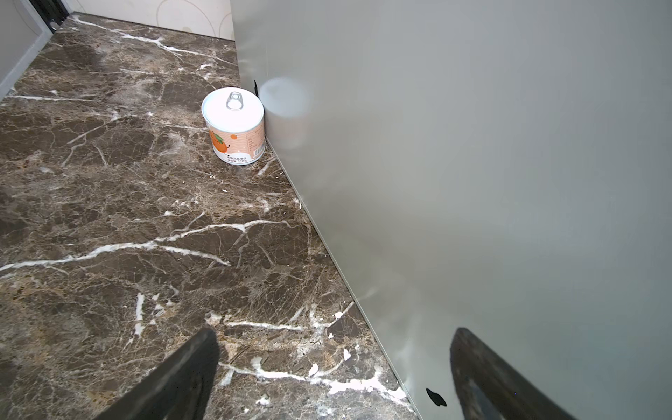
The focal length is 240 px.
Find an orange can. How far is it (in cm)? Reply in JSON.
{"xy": [233, 125], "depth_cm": 29.8}
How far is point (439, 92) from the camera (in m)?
0.110
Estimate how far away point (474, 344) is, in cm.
8.2
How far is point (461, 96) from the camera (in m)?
0.102
